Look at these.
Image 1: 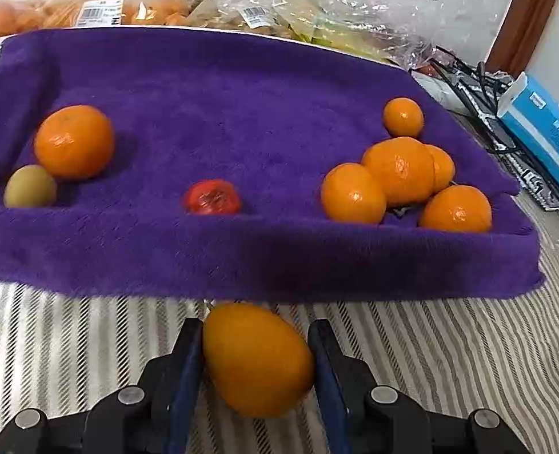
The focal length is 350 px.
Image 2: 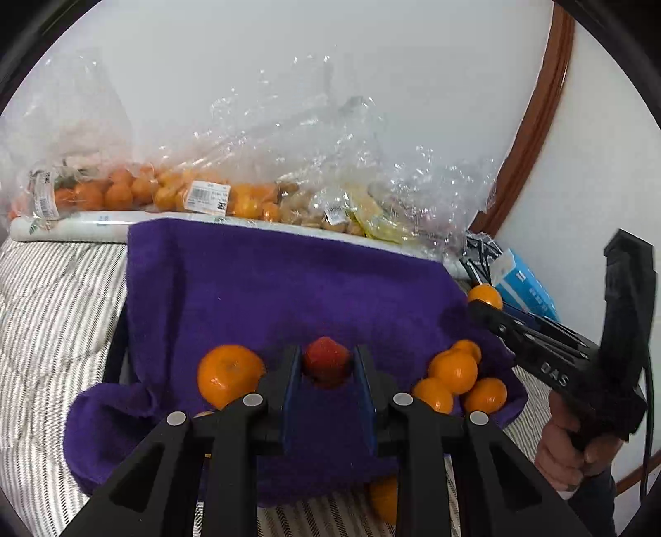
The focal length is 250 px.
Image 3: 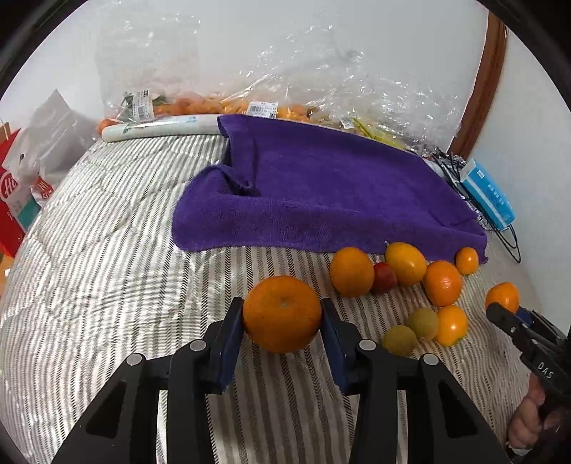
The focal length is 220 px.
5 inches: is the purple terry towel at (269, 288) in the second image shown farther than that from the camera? Yes.
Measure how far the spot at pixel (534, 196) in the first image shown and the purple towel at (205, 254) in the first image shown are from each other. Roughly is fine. Close to 13 inches.
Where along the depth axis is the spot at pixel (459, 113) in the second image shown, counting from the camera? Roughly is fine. That's 14 inches.
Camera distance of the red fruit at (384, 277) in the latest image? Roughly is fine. Around 6 inches.
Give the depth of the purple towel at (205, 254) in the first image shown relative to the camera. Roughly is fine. Roughly 5 inches from the viewpoint.
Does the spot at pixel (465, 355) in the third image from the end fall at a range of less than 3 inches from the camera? No.
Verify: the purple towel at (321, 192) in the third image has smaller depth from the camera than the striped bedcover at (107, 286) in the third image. No.
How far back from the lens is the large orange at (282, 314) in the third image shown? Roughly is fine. Its depth is about 4 inches.
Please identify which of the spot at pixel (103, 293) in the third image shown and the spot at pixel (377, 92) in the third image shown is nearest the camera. The spot at pixel (103, 293) in the third image shown.
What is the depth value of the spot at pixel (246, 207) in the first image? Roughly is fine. Depth: 7 inches.
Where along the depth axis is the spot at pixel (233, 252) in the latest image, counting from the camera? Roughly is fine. 6 inches or so.
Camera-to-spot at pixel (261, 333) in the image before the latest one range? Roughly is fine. It's roughly 7 inches from the lens.
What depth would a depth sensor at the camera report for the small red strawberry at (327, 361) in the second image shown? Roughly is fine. Its depth is about 4 inches.
